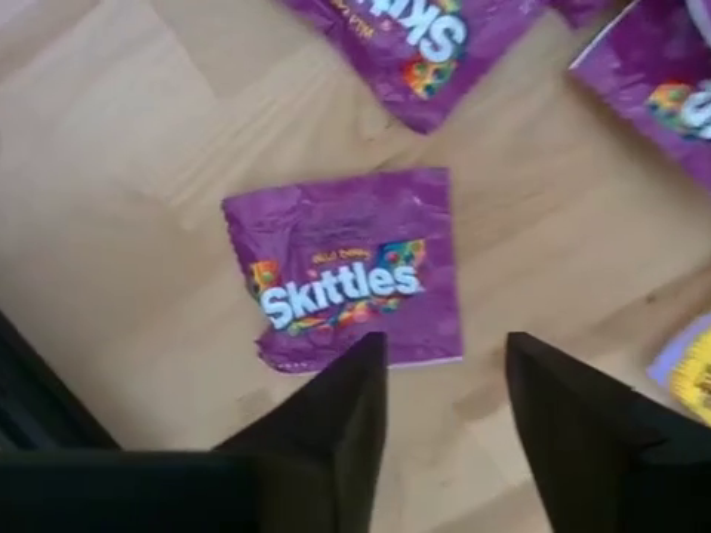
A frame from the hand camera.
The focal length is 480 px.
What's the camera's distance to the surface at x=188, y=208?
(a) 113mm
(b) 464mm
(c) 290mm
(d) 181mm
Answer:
d
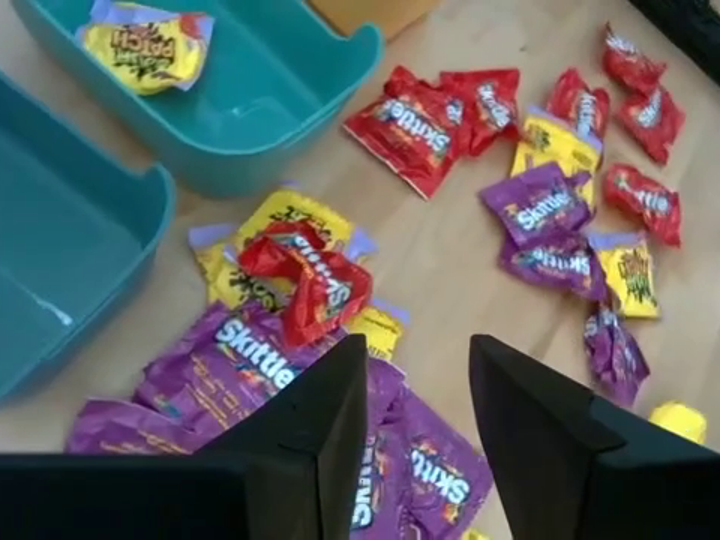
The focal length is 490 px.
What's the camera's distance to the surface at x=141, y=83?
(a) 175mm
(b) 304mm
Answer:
b
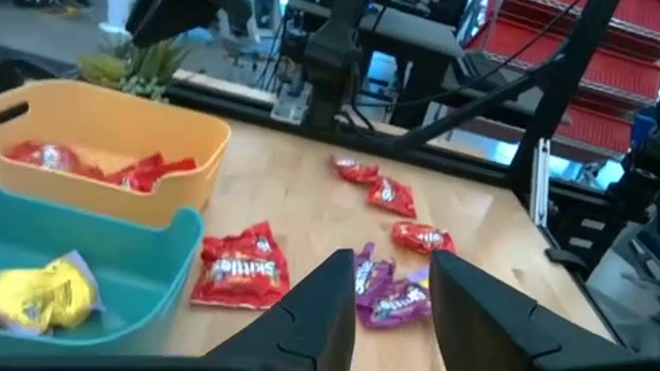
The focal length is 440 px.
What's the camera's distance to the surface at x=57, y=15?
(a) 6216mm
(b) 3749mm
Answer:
b
